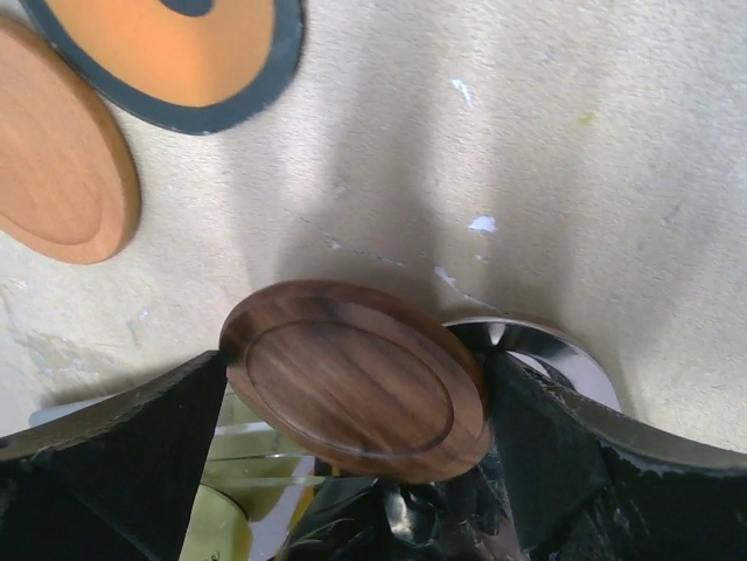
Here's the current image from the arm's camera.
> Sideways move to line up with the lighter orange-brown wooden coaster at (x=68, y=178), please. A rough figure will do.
left: 10 cm
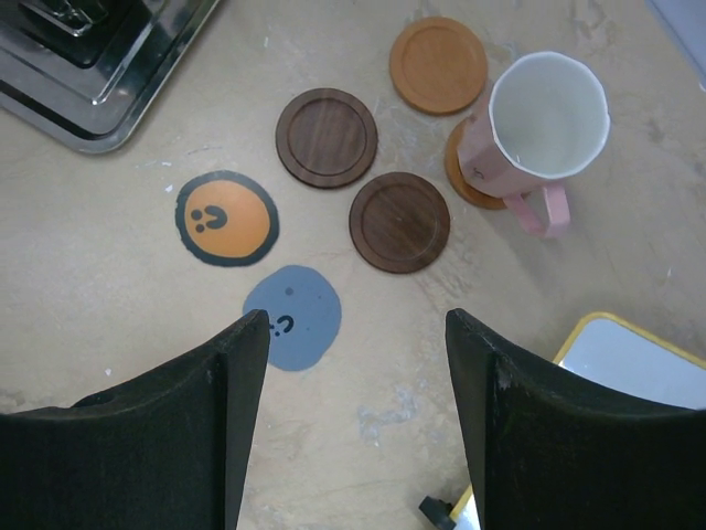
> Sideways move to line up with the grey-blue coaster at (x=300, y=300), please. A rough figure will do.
left: 5 cm
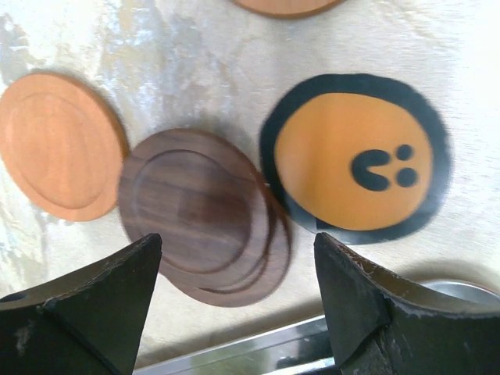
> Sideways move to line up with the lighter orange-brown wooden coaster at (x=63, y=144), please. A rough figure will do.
left: 10 cm
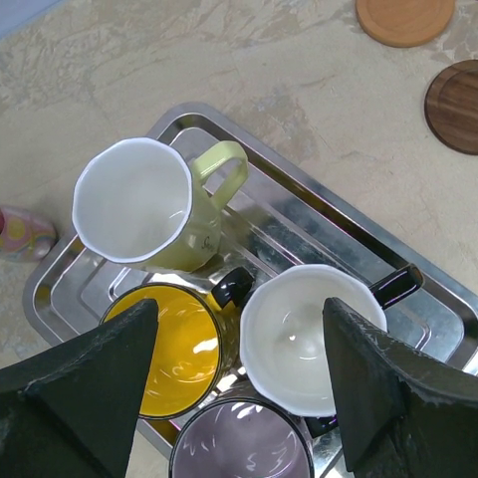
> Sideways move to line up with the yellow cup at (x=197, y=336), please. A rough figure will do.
left: 4 cm
